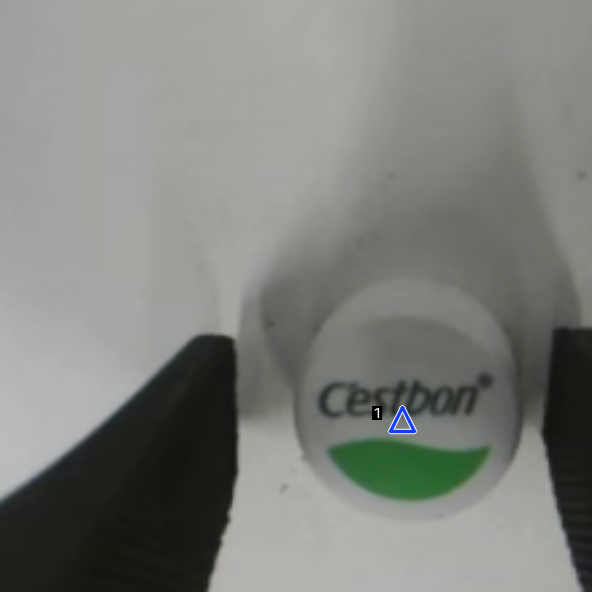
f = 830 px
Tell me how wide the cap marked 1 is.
Roughly 2.8 centimeters.
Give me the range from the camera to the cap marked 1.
Roughly 10.0 centimeters.
